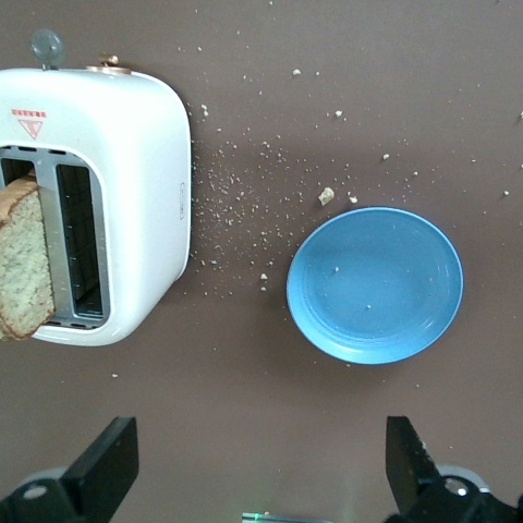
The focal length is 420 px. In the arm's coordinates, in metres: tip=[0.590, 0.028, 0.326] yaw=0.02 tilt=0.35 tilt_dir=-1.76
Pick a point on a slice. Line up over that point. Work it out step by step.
Slice: at (1, 247)
Going straight down, the gripper lands at: (301, 198)
Gap right in the picture ≈ -0.190 m
Gap up in the picture ≈ 0.026 m, after correcting for the viewing angle (in raw pixels, the point is below the landing spot)
Picture right, in the arm's axes = (cos(yaw), sin(yaw)) = (cos(0.02), sin(0.02)) = (1.000, 0.020)
Picture up, in the arm's axes = (-sin(yaw), cos(yaw)) = (-0.020, 1.000)
Move = gap right × picture right + gap up × picture up = -0.190 × (1.000, 0.020) + 0.026 × (-0.020, 1.000) = (-0.191, 0.022) m
Target = tip + move = (0.590, 0.028) + (-0.191, 0.022) = (0.399, 0.050) m
Distance to move = √((-0.191)² + 0.022²) = 0.192 m
Already lined up (within 0.02 m)? 0.192 ≥ 0.02, so no
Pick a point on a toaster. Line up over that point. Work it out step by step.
Toaster: at (101, 131)
Going straight down, the gripper lands at: (301, 198)
Gap right in the picture ≈ -0.131 m
Gap up in the picture ≈ 0.093 m
Picture right, in the arm's axes = (cos(yaw), sin(yaw)) = (cos(0.02), sin(0.02)) = (1.000, 0.020)
Picture up, in the arm's axes = (-sin(yaw), cos(yaw)) = (-0.020, 1.000)
Move = gap right × picture right + gap up × picture up = -0.131 × (1.000, 0.020) + 0.093 × (-0.020, 1.000) = (-0.133, 0.090) m
Target = tip + move = (0.590, 0.028) + (-0.133, 0.090) = (0.457, 0.118) m
Distance to move = √((-0.133)² + 0.090²) = 0.161 m
Already lined up (within 0.02 m)? 0.161 ≥ 0.02, so no
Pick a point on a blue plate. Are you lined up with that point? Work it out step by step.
Blue plate: at (375, 282)
Going straight down, the gripper lands at: (301, 198)
Gap right in the picture ≈ 0.085 m
Gap up in the picture ≈ -0.099 m
Picture right, in the arm's axes = (cos(yaw), sin(yaw)) = (cos(0.02), sin(0.02)) = (1.000, 0.020)
Picture up, in the arm's axes = (-sin(yaw), cos(yaw)) = (-0.020, 1.000)
Move = gap right × picture right + gap up × picture up = 0.085 × (1.000, 0.020) + (-0.099) × (-0.020, 1.000) = (0.087, -0.097) m
Target = tip + move = (0.590, 0.028) + (0.087, -0.097) = (0.677, -0.069) m
Distance to move = √(0.087² + (-0.097)²) = 0.130 m
Lined up (within 0.02 m)? 0.130 ≥ 0.02, so no
